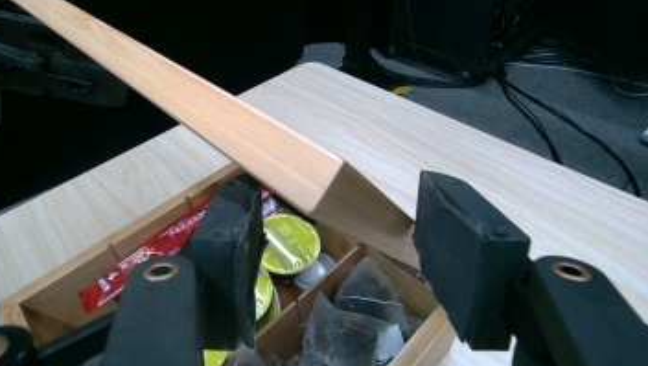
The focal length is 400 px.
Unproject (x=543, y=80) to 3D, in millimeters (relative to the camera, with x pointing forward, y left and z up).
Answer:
(1806, -975, 459)

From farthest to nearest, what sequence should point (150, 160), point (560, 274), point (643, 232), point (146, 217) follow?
point (150, 160), point (643, 232), point (146, 217), point (560, 274)

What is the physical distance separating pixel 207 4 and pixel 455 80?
1.125 meters

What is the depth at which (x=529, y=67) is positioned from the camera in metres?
1.890

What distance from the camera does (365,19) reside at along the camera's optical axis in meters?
1.611

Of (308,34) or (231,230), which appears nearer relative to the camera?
(231,230)

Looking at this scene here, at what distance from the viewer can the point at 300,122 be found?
0.538 m

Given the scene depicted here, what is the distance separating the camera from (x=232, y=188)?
0.294ft

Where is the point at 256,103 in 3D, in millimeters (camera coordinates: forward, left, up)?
(577, 98, 116)

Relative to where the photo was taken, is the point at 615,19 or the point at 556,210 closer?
the point at 556,210

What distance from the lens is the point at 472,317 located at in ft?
0.250

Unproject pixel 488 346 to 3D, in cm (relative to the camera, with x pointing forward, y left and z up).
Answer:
(7.8, -3.1, -3.1)

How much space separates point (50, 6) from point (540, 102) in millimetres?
1824

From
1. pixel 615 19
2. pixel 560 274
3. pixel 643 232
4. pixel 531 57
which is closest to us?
pixel 560 274

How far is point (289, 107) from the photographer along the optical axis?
22.29 inches

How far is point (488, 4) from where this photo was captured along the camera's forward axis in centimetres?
150.2

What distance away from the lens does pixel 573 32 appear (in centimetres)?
177.6

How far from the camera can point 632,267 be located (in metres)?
0.364

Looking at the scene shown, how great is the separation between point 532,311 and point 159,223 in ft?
1.004

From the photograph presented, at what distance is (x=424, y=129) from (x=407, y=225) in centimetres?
41.9

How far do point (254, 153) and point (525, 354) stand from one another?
62 millimetres

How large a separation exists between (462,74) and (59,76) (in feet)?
5.896

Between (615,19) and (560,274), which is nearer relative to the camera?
(560,274)
